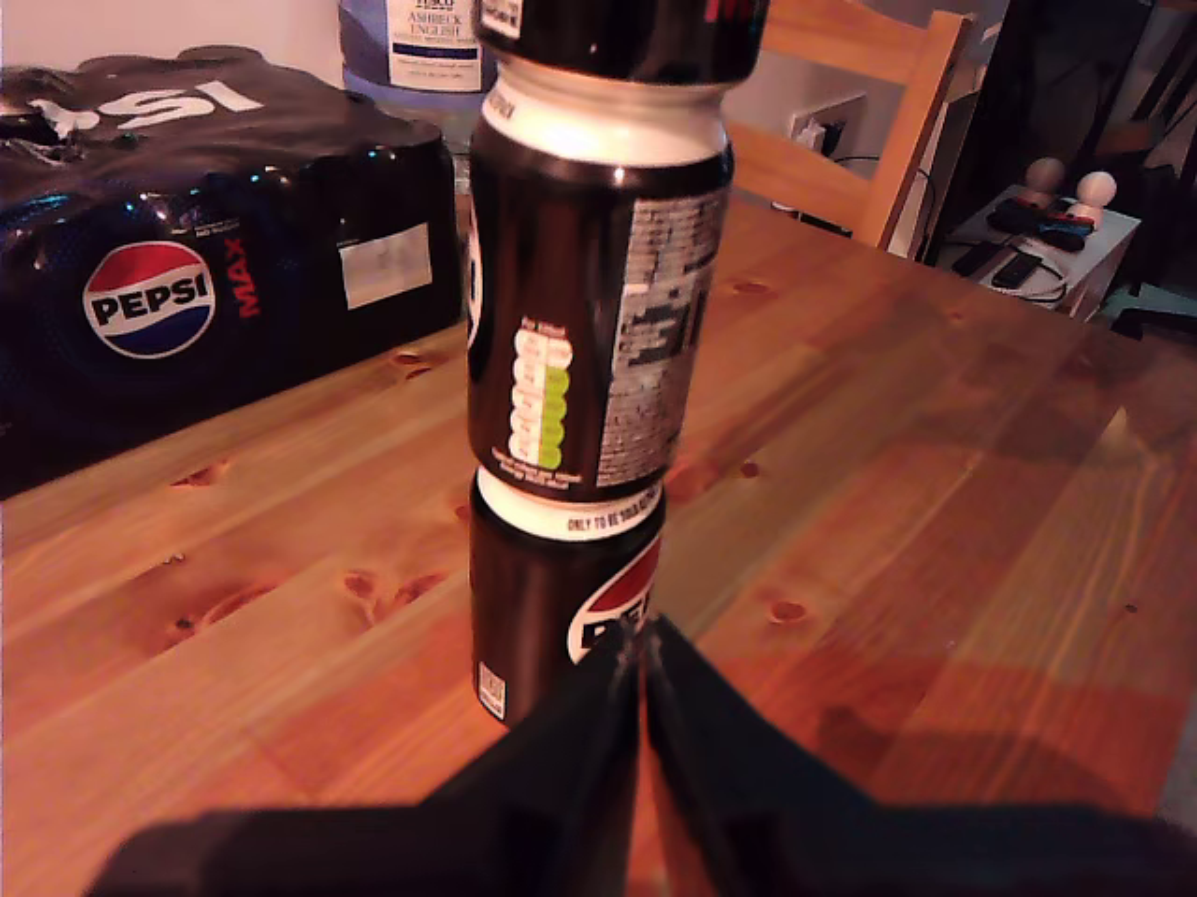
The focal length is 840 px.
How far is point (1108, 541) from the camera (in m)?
0.442
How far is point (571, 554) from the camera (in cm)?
25.3
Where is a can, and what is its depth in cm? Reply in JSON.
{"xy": [558, 570], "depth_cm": 25.6}
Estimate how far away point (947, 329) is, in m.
0.619
